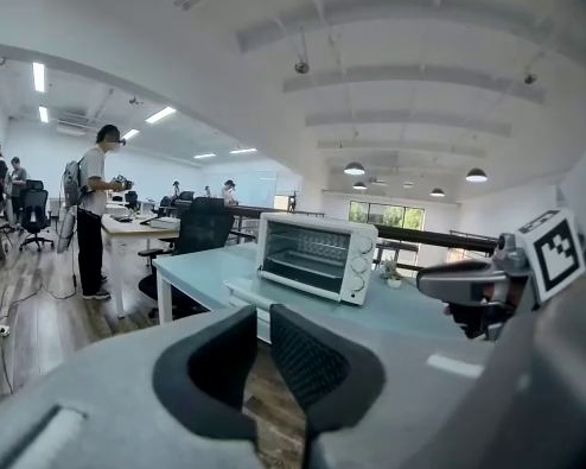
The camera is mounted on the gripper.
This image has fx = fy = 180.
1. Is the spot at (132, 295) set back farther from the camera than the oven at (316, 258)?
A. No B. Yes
B
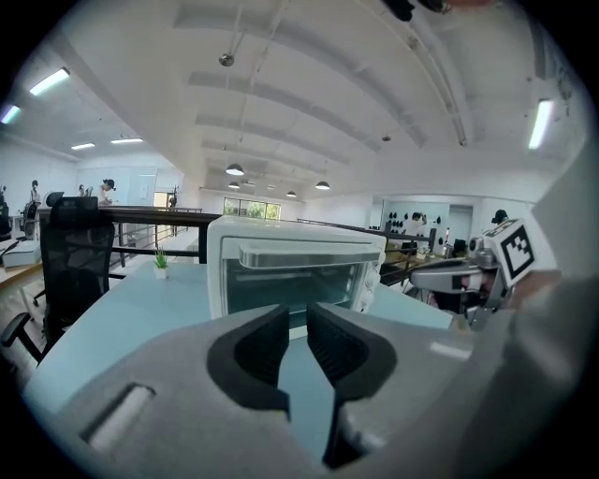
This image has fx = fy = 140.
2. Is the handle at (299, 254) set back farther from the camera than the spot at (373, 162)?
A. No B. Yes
A
